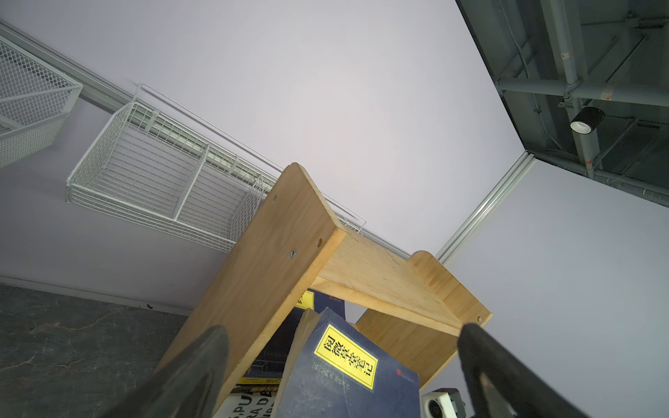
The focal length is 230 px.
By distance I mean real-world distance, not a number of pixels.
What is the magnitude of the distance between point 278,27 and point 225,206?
1.171 feet

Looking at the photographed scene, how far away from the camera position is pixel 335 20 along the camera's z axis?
0.449 metres

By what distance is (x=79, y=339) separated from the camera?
1.394 ft

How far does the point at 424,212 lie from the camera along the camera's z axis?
0.802m

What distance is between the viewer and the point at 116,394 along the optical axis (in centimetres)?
40.0

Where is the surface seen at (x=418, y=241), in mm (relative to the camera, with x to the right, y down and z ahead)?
(293, 122, 862)

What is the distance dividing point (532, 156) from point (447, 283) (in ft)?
2.223

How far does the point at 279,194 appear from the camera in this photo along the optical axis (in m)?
0.342

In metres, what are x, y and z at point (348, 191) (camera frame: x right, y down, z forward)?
(0.026, -0.038, 0.636)

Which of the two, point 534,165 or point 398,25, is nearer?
point 398,25

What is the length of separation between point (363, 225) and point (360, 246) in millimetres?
291

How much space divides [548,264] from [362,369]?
767mm

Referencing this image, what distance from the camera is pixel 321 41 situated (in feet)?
1.491

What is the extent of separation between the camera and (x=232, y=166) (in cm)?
47.8

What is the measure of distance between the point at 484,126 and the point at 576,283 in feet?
1.624

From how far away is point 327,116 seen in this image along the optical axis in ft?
1.721

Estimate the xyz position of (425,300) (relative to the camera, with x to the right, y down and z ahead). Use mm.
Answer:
(155, 156, 417)

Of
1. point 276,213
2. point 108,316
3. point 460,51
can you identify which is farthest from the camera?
point 460,51

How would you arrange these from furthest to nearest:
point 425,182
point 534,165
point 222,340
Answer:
point 534,165, point 425,182, point 222,340

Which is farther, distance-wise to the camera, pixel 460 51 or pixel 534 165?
pixel 534 165

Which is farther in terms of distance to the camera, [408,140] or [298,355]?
[408,140]

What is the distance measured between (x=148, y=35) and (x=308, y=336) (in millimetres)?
469

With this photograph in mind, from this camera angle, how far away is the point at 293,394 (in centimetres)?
21.6
